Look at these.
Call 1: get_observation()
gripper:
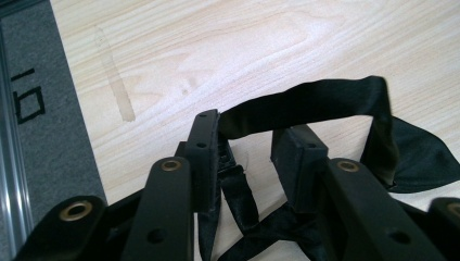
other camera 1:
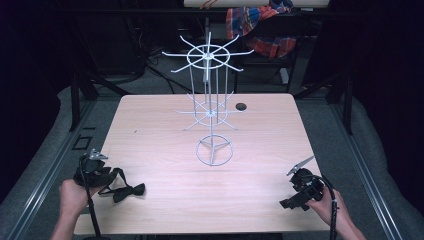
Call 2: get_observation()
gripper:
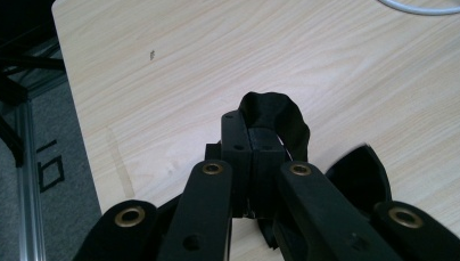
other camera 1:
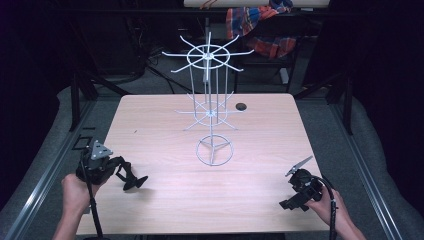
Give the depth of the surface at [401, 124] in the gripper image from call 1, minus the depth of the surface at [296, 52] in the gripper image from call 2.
-11.8 centimeters
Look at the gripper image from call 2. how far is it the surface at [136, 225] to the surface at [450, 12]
34.4 centimeters
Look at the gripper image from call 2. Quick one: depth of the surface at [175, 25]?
32.0 centimeters
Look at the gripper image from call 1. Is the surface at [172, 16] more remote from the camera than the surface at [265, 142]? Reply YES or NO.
YES
